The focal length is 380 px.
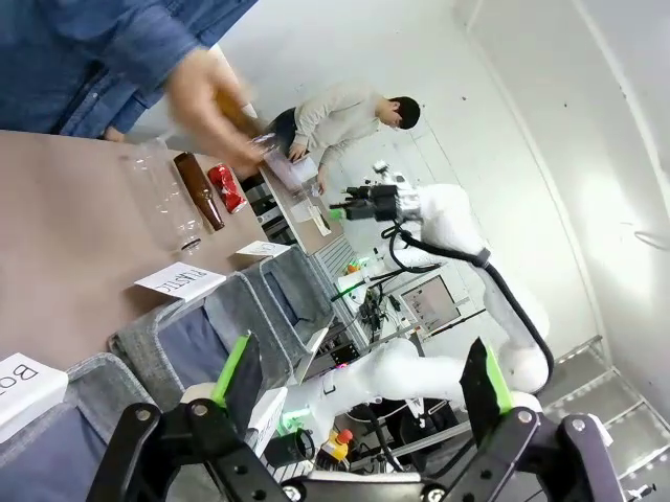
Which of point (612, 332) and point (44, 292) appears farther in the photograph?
point (612, 332)

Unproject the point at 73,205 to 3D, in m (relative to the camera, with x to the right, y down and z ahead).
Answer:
(-0.426, -0.103, 0.487)

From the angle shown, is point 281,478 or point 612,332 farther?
point 612,332

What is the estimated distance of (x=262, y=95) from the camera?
2.976 m

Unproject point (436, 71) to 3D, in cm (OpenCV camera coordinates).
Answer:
(79.6, -170.0, 286.1)

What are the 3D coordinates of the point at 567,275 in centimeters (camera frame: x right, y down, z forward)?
(217.4, 5.0, 321.3)

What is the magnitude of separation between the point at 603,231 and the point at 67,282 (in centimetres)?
326.3

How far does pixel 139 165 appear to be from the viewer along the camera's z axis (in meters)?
0.695

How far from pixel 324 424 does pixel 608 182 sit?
2.493 meters

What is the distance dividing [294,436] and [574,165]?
2.826 meters

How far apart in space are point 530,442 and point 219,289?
683 mm

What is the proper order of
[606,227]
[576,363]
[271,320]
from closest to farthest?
[271,320] → [606,227] → [576,363]

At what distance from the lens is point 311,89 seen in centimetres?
301.3

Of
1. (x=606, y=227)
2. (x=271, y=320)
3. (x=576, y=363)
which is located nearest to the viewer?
(x=271, y=320)

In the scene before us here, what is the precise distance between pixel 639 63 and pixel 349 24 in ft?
6.799

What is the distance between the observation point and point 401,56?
2.849 m

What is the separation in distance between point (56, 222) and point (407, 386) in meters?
0.790

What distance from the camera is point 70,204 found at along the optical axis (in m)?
0.482

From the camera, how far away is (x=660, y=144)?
1.446m

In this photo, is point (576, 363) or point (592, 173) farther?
point (576, 363)

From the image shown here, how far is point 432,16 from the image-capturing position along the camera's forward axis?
8.758 ft

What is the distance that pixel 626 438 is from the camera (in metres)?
2.221

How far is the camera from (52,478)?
267 mm
